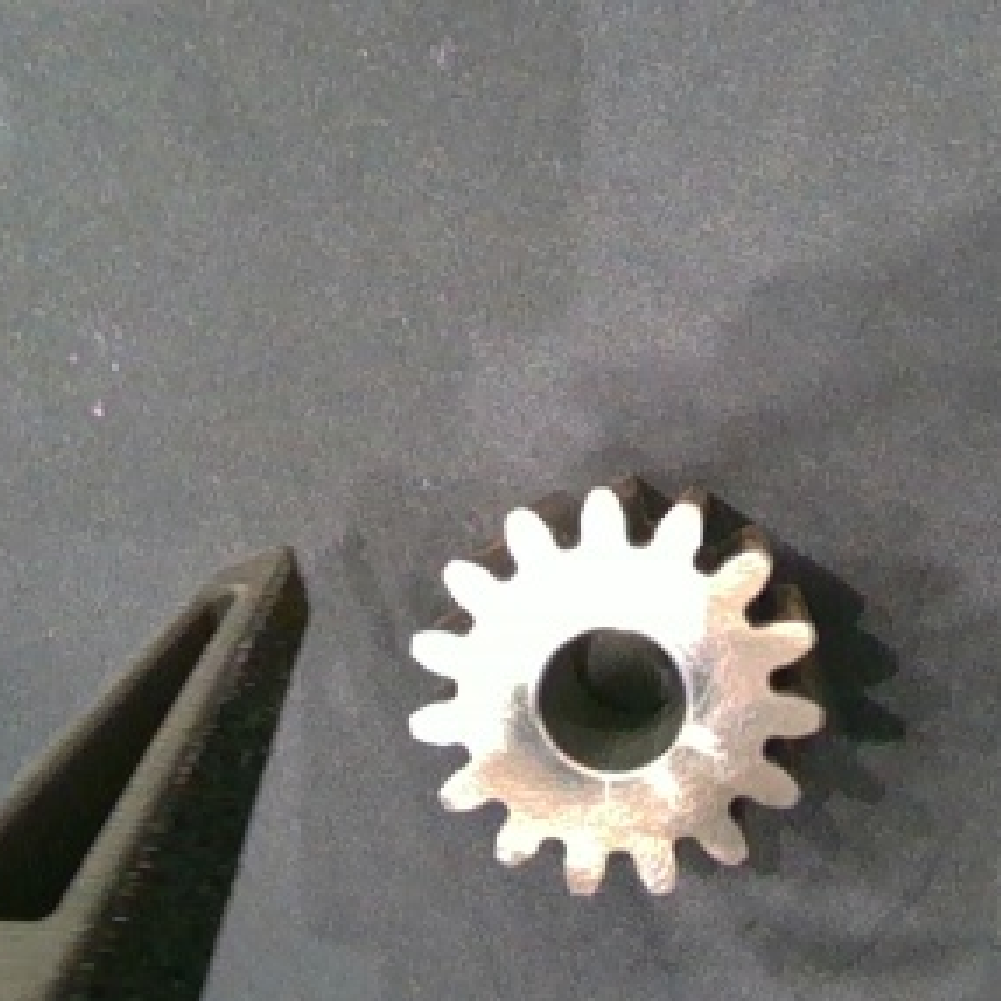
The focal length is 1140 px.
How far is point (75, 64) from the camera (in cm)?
12.9
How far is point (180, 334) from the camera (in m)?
0.134
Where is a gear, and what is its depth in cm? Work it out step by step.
Location: (614, 715)
Edges: (608, 488), (623, 852)
Size in the image = √((623 − 608)² + (852 − 488)²) = 364 px
Actual size ≈ 3.7 cm
Distance = focal length × actual size ÷ size in the image = 1140 × 3.7 ÷ 364 = 11.6 cm
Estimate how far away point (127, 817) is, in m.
0.086
